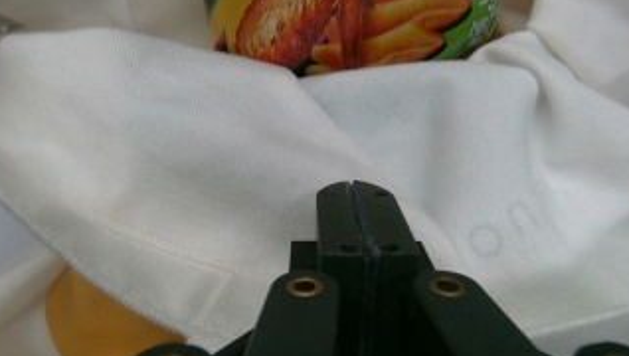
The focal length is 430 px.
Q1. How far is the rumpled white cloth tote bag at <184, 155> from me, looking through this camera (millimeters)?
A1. 124

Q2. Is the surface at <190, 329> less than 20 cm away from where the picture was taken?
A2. yes

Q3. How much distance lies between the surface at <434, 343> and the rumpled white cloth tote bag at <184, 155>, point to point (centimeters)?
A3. 8.8

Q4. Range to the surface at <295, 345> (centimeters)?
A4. 5.8

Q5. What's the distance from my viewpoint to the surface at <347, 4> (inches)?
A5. 5.7

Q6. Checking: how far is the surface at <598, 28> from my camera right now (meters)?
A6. 0.180

